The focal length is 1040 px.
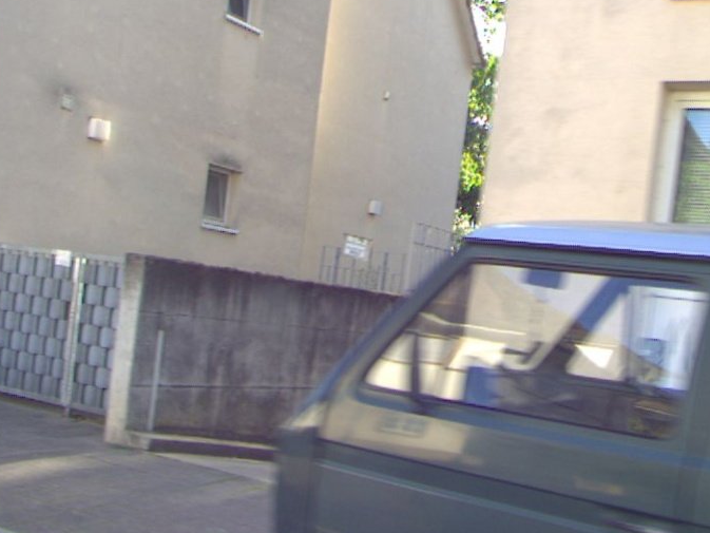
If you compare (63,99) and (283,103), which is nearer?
(63,99)

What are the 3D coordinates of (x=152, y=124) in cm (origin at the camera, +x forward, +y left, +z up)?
(1320, 251, 169)

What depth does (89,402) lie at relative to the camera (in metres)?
10.2

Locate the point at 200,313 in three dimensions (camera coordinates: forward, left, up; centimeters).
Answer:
(968, 141, -43)

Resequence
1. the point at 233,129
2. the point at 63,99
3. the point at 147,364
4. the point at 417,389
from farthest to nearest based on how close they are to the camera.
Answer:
the point at 233,129 > the point at 63,99 > the point at 147,364 > the point at 417,389

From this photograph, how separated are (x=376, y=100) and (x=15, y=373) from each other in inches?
369

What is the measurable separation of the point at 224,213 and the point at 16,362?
14.7 ft

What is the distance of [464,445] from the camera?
119 inches

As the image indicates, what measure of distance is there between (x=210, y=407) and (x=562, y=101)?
4.68 m

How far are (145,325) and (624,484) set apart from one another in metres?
6.90

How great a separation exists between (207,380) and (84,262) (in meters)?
1.76

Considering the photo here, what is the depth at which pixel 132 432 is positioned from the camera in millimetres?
9031

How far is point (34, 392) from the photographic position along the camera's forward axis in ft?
35.1

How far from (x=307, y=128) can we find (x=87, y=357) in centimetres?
650

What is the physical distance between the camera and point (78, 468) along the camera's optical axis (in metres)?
8.08

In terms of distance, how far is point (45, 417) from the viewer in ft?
34.4

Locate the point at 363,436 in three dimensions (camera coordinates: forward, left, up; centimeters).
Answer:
(322, -3, -51)

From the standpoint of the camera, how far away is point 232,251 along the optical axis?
14.6 metres

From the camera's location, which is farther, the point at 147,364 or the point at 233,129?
the point at 233,129

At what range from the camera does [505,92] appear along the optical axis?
7.11 m

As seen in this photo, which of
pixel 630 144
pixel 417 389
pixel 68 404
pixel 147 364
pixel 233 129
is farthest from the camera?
pixel 233 129

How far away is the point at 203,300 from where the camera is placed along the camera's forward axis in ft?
31.7
